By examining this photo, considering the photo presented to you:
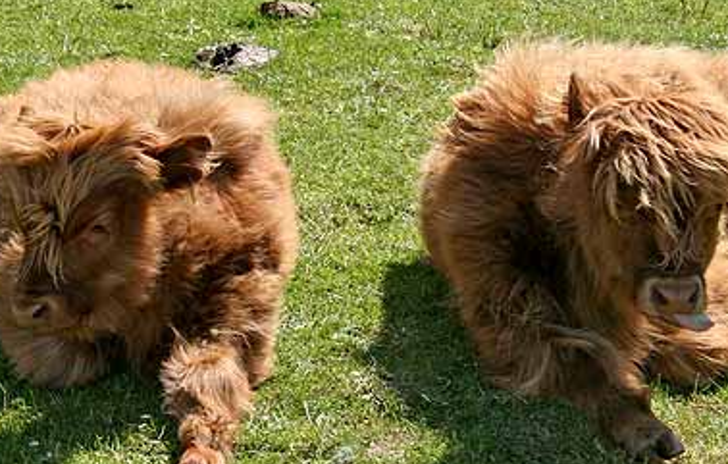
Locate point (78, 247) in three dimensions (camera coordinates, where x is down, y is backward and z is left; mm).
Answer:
(69, -5653, 1316)

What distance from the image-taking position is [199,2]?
41.7ft

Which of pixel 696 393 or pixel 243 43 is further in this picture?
pixel 243 43

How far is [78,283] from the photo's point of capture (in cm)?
570

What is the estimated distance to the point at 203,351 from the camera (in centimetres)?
611

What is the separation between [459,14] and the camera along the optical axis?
41.8 feet

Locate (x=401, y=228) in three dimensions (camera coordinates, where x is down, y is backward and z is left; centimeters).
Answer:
(-2, -831, -25)

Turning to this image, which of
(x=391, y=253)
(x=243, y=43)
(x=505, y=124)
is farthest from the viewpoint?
(x=243, y=43)

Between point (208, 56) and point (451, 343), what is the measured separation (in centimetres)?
506

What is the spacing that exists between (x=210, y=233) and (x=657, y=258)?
2227 millimetres

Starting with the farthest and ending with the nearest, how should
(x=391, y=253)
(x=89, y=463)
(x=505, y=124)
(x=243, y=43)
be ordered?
(x=243, y=43)
(x=391, y=253)
(x=505, y=124)
(x=89, y=463)

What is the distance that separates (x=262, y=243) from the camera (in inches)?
262

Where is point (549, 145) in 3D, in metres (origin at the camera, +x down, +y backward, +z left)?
(-0.44, -6.41, -0.94)

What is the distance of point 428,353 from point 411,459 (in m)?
1.11

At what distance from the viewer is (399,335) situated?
6901mm

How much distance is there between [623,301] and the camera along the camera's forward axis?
19.8 ft

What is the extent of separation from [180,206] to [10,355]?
1145 millimetres

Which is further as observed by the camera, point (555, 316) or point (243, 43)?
point (243, 43)

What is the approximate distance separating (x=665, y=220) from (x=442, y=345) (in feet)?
5.58

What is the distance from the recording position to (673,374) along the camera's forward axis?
6.39 meters

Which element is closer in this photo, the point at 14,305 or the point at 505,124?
the point at 14,305

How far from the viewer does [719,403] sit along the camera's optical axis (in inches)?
248

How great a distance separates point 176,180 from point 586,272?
2078 mm
